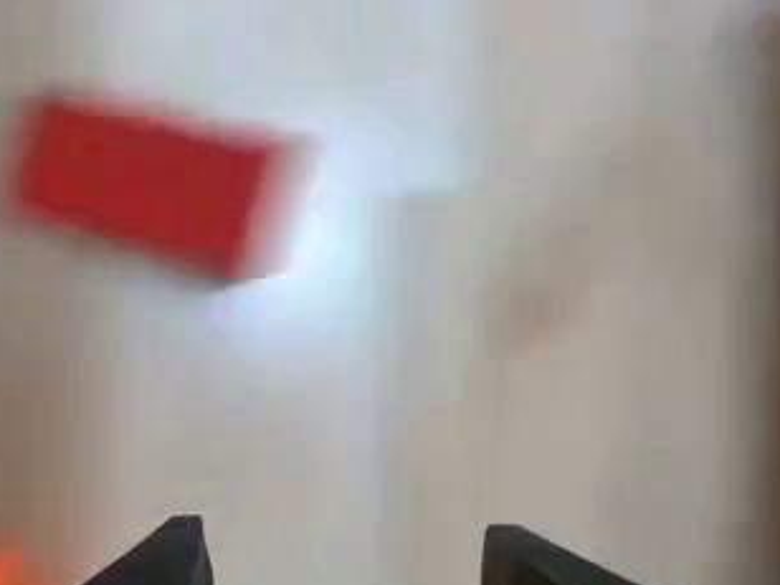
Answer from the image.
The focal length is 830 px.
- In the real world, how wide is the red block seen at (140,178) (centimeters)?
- 2.8cm
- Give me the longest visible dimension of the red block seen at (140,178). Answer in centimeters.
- 6.0cm
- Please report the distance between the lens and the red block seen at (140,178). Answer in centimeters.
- 18.2cm
